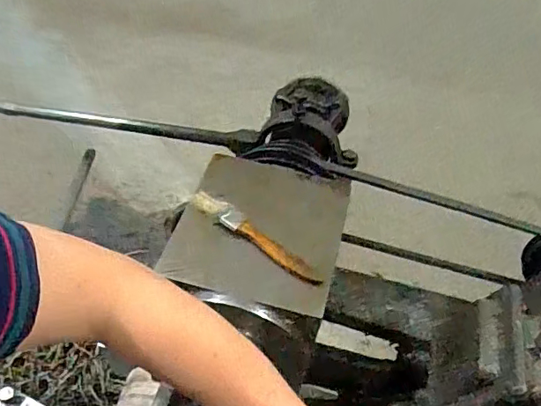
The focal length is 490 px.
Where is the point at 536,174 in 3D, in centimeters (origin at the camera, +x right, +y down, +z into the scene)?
(92.5, -9.4, 173.0)

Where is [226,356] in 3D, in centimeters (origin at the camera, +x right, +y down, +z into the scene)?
(-2.9, 10.3, 32.2)

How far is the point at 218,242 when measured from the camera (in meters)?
0.47

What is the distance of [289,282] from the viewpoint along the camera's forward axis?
0.43 meters

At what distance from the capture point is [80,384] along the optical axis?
126.0 centimetres

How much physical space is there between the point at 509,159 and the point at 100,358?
1466mm

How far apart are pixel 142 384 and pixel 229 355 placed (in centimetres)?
40.2

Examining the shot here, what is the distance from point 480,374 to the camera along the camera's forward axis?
0.45 meters

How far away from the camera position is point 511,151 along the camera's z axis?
171.9cm

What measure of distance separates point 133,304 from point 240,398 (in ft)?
0.33

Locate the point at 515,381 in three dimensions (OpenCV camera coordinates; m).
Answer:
(0.217, 0.159, 0.422)

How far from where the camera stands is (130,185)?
75.28 inches

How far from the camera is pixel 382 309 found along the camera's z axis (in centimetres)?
63.1

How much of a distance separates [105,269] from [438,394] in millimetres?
378

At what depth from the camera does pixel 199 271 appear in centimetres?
44.7

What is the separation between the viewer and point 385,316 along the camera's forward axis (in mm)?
626

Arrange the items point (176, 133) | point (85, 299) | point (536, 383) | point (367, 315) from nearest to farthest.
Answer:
point (85, 299)
point (536, 383)
point (367, 315)
point (176, 133)

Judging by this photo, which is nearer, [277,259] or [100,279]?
[100,279]

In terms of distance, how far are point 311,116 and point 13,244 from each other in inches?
18.33

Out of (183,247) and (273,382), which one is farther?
(183,247)

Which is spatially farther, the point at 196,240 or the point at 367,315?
the point at 367,315

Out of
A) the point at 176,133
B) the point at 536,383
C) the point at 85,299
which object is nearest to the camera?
the point at 85,299

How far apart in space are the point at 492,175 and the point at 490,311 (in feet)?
4.50
